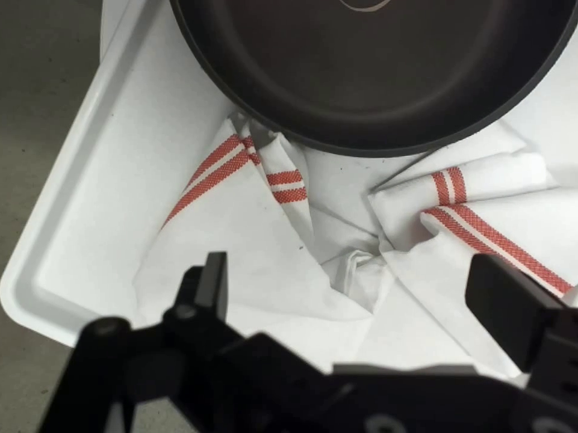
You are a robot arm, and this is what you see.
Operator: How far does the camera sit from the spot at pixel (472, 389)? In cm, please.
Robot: 9.5
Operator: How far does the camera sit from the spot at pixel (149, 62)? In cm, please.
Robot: 36.9
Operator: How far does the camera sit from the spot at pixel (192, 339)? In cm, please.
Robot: 10.3
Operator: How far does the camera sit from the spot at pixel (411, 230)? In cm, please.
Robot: 37.7
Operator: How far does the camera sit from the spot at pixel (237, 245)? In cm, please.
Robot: 32.8
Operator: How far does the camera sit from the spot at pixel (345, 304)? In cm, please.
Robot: 33.2
